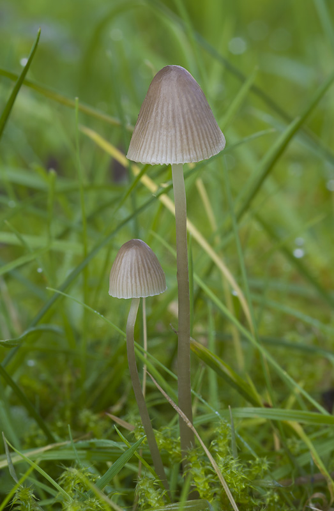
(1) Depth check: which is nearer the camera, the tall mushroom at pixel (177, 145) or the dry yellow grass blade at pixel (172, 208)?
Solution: The tall mushroom
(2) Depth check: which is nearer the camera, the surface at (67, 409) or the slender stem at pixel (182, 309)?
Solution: The slender stem at pixel (182, 309)
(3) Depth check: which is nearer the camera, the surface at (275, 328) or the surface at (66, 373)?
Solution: The surface at (66, 373)
